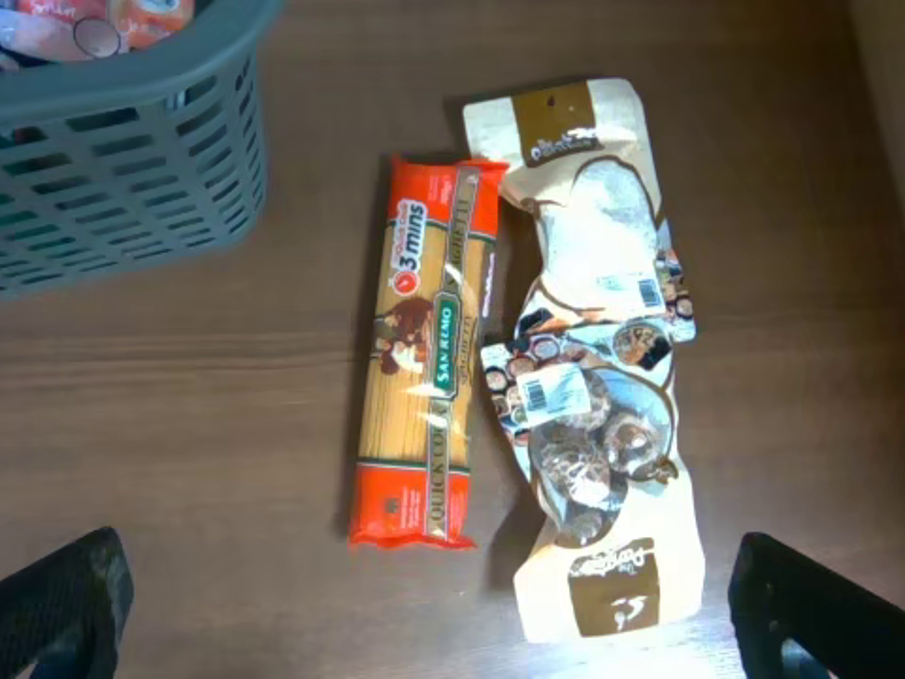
<question>which way does the orange San Remo spaghetti packet at (434,274) move in the image to get to the white label at (553,387), up or down?</question>
<answer>down</answer>
<question>Is the white label at (553,387) narrow enough to fit in the gripper, which opens to 20 millimeters? True or false?</question>
<answer>false</answer>
